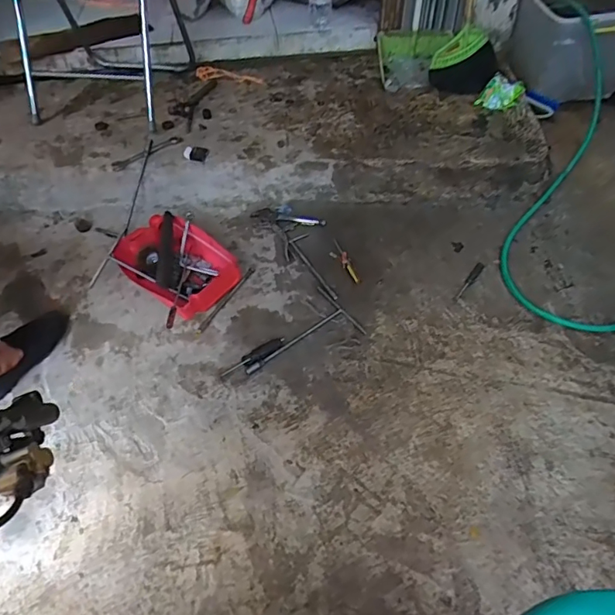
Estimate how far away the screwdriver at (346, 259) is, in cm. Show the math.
Edge pixels: (335, 238), (356, 283)
True size across the view ≈ 14.2 cm
Apparent size = sqrt((356 - 335)^2 + (283 - 238)^2) = 50 px
Focal length ≈ 500 px
Distance from the camera = focal length * true size / apparent size = 500 * 14.2 / 50 = 142.0 cm
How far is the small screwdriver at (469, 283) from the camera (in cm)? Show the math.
Edge pixels: (482, 262), (455, 300)
True size across the view ≈ 12.7 cm
Apparent size = sqrt((482 - 455)^2 + (300 - 262)^2) = 47 px
Distance from the camera = focal length * true size / apparent size = 500 * 12.7 / 47 = 135.1 cm
